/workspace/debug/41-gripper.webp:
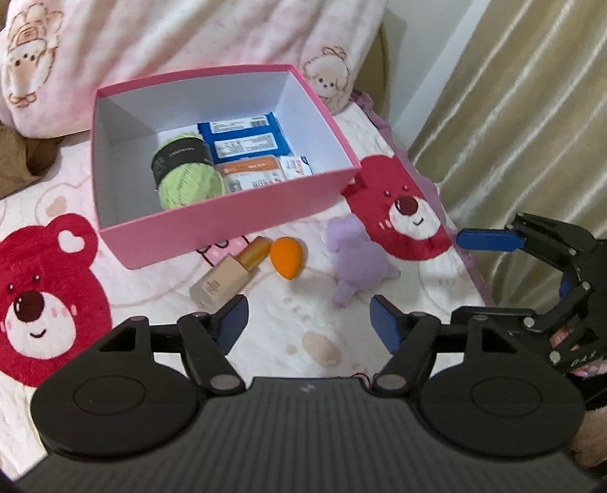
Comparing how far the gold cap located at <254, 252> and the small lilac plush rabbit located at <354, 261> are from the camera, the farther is the small lilac plush rabbit.
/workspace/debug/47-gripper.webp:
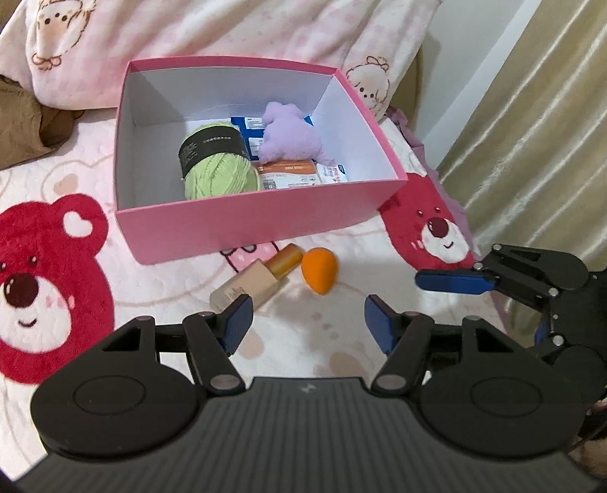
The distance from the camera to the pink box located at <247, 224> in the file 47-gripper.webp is 10 in.
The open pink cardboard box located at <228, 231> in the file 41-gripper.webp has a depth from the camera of 13 in.
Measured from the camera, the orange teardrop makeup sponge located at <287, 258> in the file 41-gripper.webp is 13 in away.
